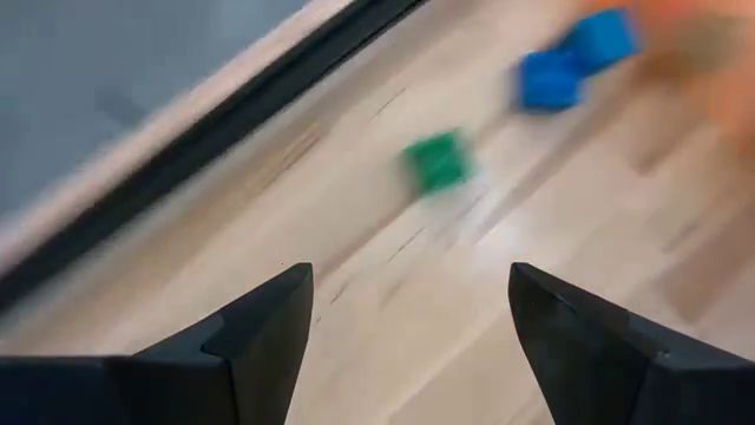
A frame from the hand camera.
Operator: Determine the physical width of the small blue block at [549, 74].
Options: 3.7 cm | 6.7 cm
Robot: 3.7 cm
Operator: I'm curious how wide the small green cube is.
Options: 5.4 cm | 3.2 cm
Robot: 3.2 cm
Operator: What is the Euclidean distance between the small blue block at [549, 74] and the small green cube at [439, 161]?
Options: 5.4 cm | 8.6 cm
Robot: 8.6 cm
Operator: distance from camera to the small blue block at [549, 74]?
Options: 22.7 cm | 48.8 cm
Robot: 22.7 cm
